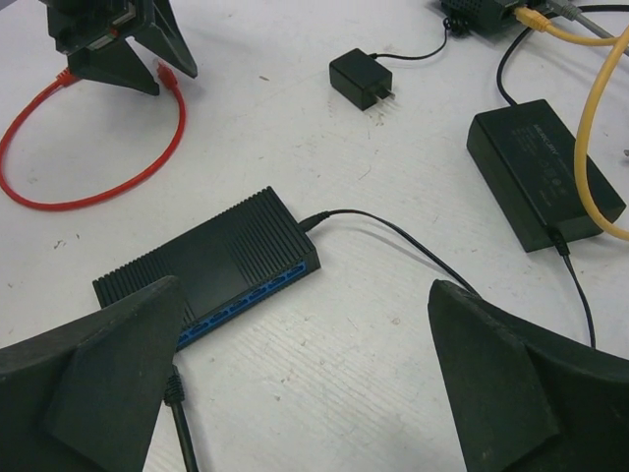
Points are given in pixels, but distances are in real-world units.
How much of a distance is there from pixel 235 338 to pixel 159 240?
0.10 meters

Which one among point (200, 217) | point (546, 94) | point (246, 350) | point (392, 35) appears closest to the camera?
point (246, 350)

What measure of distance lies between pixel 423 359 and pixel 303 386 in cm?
7.6

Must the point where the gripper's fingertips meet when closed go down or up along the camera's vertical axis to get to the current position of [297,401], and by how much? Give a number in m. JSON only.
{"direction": "down", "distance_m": 0.082}

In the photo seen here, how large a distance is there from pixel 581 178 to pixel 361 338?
16.3 centimetres

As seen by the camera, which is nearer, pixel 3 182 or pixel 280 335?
pixel 280 335

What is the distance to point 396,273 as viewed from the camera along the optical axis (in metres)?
0.30

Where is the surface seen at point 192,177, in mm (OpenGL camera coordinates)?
(-103, 49, -361)

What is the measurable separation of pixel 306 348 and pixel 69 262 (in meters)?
0.20

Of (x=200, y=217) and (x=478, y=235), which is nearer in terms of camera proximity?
(x=478, y=235)

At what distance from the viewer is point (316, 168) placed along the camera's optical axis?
352mm

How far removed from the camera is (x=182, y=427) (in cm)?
24.5

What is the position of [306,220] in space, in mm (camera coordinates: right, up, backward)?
(-6, 11, -305)

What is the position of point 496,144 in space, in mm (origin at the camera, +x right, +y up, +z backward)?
(130, 65, -302)

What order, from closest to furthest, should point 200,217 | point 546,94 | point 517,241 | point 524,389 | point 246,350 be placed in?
point 524,389, point 246,350, point 517,241, point 200,217, point 546,94

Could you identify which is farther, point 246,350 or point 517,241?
point 517,241

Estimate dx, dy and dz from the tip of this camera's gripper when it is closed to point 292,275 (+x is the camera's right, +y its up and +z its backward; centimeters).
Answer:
(-1.2, -0.9, -14.1)

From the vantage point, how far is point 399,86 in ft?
1.30

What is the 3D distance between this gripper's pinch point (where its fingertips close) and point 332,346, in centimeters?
13.6

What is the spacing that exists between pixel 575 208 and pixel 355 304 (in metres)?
0.15

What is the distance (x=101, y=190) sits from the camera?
1.189 feet

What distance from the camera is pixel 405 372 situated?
0.857 ft

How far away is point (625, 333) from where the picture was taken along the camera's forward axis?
0.854 ft

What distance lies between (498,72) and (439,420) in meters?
0.30

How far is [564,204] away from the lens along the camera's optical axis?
10.63 inches

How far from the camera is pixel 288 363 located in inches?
10.67

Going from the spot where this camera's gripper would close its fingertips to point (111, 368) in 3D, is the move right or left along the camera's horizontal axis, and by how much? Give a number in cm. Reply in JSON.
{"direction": "left", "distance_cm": 4.2}
